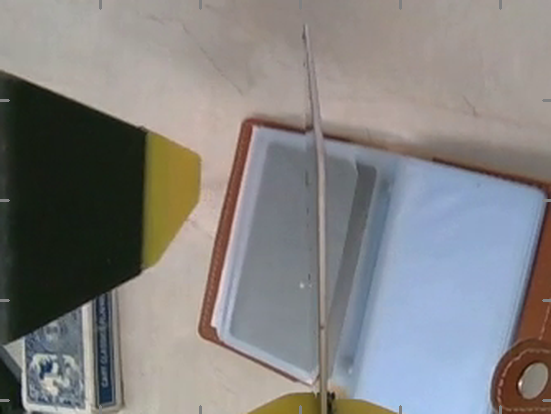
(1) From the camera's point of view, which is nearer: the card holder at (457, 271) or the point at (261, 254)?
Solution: The card holder at (457, 271)
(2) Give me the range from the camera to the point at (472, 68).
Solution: About 230 millimetres
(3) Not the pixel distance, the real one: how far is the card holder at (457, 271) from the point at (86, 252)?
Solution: About 123 millimetres
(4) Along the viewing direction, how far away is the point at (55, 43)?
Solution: About 397 millimetres
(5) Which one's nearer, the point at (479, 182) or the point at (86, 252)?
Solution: The point at (86, 252)
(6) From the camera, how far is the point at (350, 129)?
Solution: About 262 millimetres
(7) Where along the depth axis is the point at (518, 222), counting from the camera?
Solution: About 196 millimetres
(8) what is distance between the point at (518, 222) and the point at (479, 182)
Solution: About 18 millimetres
